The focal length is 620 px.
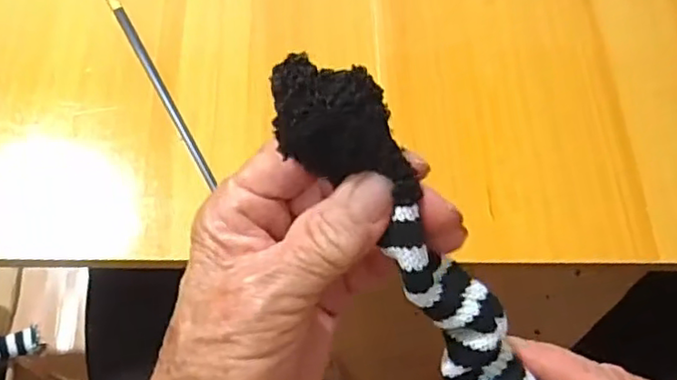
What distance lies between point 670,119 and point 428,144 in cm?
16.2

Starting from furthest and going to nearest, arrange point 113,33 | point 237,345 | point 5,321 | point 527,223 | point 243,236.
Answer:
point 5,321
point 113,33
point 527,223
point 243,236
point 237,345

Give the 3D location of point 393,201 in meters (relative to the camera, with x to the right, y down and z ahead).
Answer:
(0.017, 0.004, 0.197)

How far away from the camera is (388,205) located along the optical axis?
198 mm

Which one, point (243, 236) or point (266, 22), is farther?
point (266, 22)

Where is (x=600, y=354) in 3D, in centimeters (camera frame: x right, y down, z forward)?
(25.0, 15.7, 60.1)

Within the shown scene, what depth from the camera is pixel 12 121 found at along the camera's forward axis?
384 mm

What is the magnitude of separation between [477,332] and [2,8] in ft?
1.261

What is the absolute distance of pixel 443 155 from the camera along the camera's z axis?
39.3 centimetres

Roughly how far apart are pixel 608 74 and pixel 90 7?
0.356 meters

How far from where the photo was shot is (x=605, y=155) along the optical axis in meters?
0.399

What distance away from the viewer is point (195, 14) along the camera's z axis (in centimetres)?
43.3

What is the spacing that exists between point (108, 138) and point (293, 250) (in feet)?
0.778

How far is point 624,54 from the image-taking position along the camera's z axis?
0.433 m

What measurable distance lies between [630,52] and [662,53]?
21 millimetres

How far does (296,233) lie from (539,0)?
330 millimetres

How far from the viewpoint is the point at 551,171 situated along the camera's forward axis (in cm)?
39.2

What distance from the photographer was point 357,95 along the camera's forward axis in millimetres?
187

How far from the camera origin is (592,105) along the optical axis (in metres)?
0.415

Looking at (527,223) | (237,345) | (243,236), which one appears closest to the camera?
(237,345)

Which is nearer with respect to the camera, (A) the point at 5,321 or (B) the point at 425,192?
(B) the point at 425,192

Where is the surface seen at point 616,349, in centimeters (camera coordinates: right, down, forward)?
(26.3, 15.1, 59.4)

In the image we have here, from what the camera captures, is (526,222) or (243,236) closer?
(243,236)
